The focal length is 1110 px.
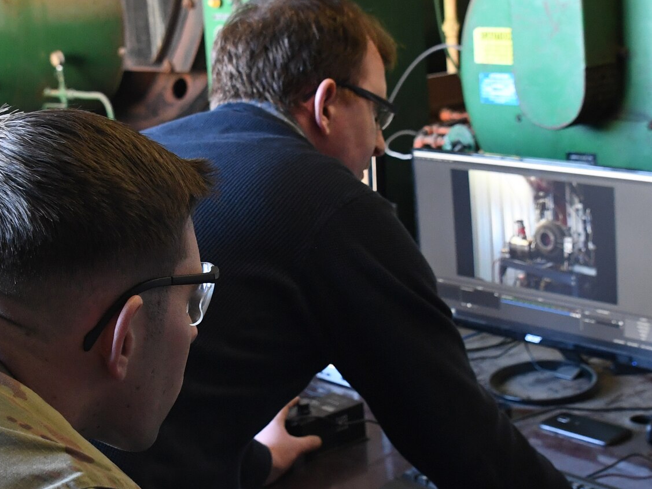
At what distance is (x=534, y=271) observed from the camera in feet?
6.71

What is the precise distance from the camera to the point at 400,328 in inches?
51.3

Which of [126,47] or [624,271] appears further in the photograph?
[126,47]

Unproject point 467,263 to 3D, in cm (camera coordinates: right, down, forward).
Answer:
(27, 4, 216)

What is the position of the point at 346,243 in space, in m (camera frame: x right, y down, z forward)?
(0.02, 0.00, 1.30)

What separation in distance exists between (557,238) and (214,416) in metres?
0.88

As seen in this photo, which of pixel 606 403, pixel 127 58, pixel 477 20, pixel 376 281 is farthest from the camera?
pixel 127 58

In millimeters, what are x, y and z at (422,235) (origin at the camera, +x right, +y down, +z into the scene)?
(191, -18, 2223)

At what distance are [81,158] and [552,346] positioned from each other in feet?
4.43

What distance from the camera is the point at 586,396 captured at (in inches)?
79.3

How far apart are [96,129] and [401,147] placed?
1.77 m

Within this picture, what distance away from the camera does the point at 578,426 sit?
1.86 m

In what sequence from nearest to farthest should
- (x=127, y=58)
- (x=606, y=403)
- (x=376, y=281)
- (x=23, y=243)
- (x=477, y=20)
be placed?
(x=23, y=243) < (x=376, y=281) < (x=606, y=403) < (x=477, y=20) < (x=127, y=58)

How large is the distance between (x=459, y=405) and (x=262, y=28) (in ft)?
1.95

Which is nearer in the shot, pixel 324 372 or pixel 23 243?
pixel 23 243

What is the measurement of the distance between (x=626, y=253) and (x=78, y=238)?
1256 millimetres

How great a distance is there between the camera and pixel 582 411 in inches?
76.9

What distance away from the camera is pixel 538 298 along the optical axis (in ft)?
6.72

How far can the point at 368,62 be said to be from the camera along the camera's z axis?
62.8 inches

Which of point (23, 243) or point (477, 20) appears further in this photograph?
point (477, 20)

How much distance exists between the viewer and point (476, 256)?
214 cm

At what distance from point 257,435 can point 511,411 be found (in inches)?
19.3

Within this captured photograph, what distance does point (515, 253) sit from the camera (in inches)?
81.3
